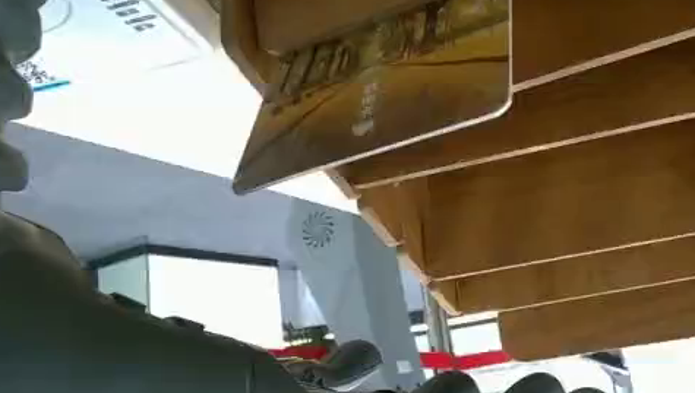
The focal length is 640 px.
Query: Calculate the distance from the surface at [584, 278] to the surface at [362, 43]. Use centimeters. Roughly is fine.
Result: Approx. 13 centimetres
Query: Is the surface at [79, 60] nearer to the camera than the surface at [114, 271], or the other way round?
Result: The surface at [79, 60]
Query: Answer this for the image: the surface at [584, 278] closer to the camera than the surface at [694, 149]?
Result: No
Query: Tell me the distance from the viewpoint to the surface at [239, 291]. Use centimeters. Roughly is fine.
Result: Approx. 372 centimetres
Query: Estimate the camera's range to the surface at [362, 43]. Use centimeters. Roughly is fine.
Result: Approx. 13 centimetres
